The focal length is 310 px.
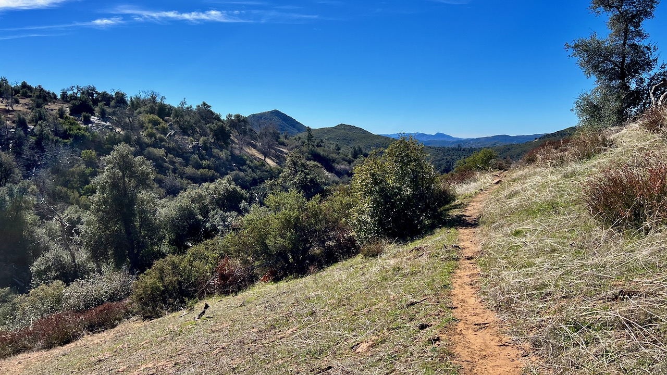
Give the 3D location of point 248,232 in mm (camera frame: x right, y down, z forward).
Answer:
(-4154, 2198, 15141)

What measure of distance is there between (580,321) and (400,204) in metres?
8.00

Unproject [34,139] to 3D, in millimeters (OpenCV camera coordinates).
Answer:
(-46814, -7456, 48562)

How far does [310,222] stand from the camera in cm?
1523

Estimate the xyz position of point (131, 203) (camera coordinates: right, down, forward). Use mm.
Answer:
(-14477, 1177, 22266)

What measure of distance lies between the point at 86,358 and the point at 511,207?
11.4 m

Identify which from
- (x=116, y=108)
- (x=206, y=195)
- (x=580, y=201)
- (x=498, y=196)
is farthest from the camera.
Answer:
(x=116, y=108)

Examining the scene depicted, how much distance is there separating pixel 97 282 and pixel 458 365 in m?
19.0

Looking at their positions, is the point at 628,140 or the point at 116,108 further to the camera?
the point at 116,108

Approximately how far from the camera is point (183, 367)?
5102 millimetres

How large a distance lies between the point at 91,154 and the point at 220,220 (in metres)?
34.0

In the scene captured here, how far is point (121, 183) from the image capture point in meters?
22.0

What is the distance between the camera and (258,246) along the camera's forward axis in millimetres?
14820

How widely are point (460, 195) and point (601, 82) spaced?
33.5 ft

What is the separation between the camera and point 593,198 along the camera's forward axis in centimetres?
565

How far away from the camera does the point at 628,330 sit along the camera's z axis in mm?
3047

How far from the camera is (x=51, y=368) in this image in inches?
294

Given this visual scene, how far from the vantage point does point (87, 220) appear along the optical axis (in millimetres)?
21812

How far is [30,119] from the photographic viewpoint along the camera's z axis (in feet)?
182

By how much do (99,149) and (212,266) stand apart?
52040 millimetres

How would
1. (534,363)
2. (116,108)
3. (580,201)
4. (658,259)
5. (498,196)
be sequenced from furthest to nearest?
(116,108), (498,196), (580,201), (658,259), (534,363)

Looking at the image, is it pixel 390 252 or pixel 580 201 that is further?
pixel 390 252

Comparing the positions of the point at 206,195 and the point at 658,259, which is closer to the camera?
the point at 658,259
